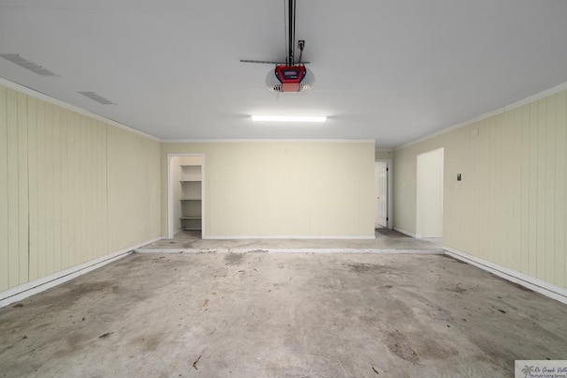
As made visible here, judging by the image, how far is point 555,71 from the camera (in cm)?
236

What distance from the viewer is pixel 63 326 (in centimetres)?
215

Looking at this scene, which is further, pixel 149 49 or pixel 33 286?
pixel 33 286

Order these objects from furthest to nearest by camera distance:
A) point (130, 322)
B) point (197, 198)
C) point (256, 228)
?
point (197, 198)
point (256, 228)
point (130, 322)

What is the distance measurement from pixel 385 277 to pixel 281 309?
1.88 m

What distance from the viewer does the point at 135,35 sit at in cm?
183

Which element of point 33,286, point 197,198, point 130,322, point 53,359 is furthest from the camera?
point 197,198

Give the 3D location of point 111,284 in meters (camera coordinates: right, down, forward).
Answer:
(-2.52, 1.40, 3.12)

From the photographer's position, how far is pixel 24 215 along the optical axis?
2.76 meters

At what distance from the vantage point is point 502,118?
3445 millimetres

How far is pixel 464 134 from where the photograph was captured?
165 inches

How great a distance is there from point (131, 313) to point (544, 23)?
4.61 m

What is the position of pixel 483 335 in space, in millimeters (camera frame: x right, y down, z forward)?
(1901, 1392, 2003)

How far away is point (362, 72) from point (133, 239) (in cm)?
537

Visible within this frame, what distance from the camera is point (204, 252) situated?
4.64 m

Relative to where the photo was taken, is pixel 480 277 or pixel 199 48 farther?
pixel 480 277

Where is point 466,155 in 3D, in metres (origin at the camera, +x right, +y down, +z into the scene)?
(3.53, -0.65, 4.15)

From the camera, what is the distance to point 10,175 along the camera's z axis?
2640 mm

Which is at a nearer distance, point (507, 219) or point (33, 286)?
point (33, 286)

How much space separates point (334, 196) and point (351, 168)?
880mm

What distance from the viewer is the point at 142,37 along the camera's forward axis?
73.4 inches

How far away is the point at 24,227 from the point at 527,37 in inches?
224

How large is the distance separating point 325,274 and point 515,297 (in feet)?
7.93
